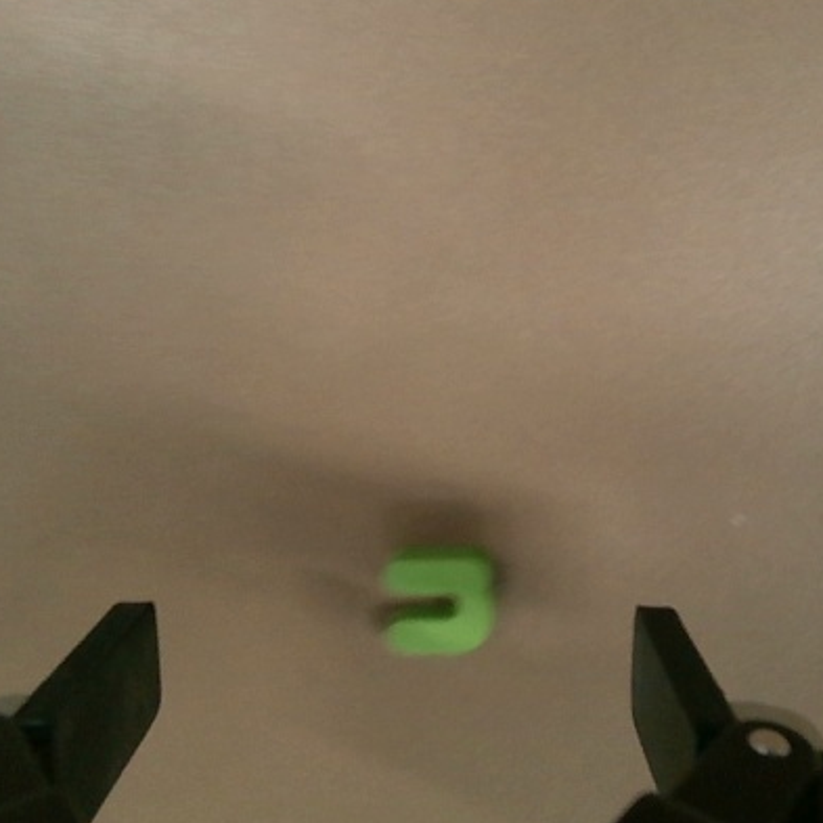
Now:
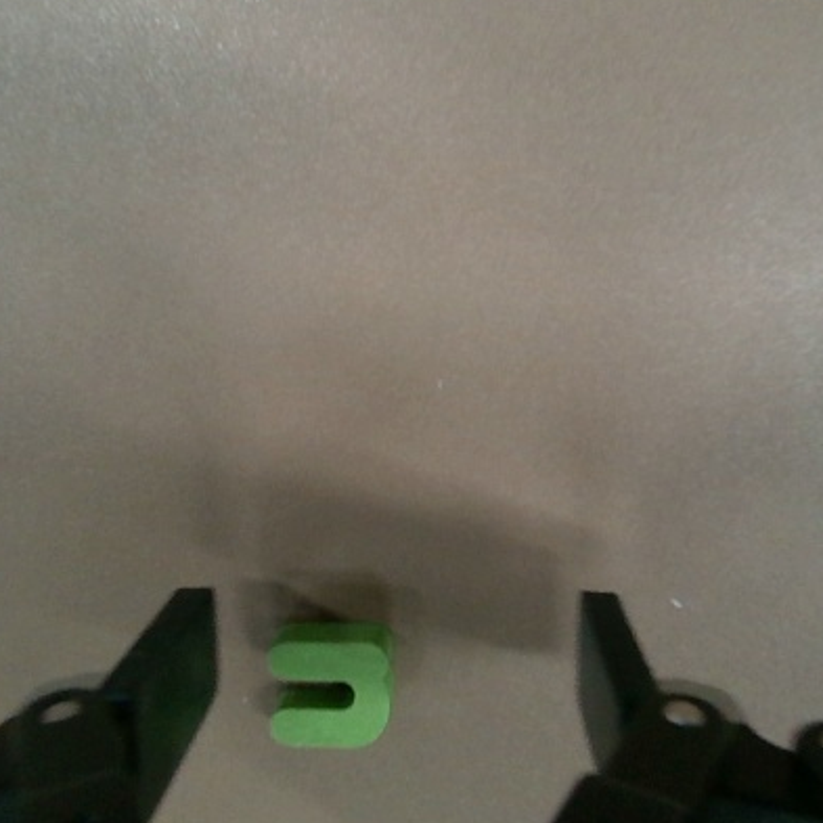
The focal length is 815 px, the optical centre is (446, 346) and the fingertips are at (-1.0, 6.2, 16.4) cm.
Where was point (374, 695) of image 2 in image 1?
[478, 604]
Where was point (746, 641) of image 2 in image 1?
[799, 553]
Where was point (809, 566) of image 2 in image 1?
out of view
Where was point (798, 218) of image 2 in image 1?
out of view
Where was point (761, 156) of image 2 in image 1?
[797, 125]
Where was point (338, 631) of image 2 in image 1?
[442, 550]
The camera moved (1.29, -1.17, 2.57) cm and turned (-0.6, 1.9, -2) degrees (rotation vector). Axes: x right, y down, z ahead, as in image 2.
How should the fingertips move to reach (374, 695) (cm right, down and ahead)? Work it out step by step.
Same point in image 1: (478, 604)
Lens distortion: small
Without the rotation = (478, 604) rotated by (0.6, -1.9, 2) degrees = (442, 595)
Parallax in y = 595 - 695 = -100 px
Pixels from centre = 595 - 346 = 249 px
Depth = (focal length × move down - pixels from centre × move ahead) / parallax = (815 × (-1.17) - 249 × 2.57) / (-100) = (-953.55 - 639.93) / (-100) = -1593.48 / (-100) = 15.9 cm
Right of the camera = (x - centre x) × depth / focal length = (374 - 446) × 15.9 / 815 = -1.4 cm
Down from the camera = (y - centre y) × depth / focal length = (695 - 346) × 15.9 / 815 = 6.8 cm
From the fingertips = (right, down, depth) - fingertips = (-1.4, 6.8, 15.9) - (-1.0, 6.2, 16.4) = (-0.4, 0.6, -0.5) cm
Between the fingers? yes
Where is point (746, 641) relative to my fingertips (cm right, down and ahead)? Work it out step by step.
Same point in image 1: (799, 553)
Lens distortion: small
Without the rotation = (799, 553) rotated by (0.6, -1.9, 2) degrees = (759, 553)
Parallax in y = 553 - 641 = -88 px
Pixels from centre = 553 - 346 = 207 px
Depth = (focal length × move down - pixels from centre × move ahead) / parallax = (815 × (-1.17) - 207 × 2.57) / (-88) = (-953.55 - 531.99) / (-88) = -1485.54 / (-88) = 16.9 cm
Right of the camera = (x - centre x) × depth / focal length = (746 - 446) × 16.9 / 815 = 6.2 cm
Down from the camera = (y - centre y) × depth / focal length = (641 - 346) × 16.9 / 815 = 6.1 cm
From the fingertips = (right, down, depth) - fingertips = (6.2, 6.1, 16.9) - (-1.0, 6.2, 16.4) = (7.2, -0.1, 0.5) cm
Between the fingers? no
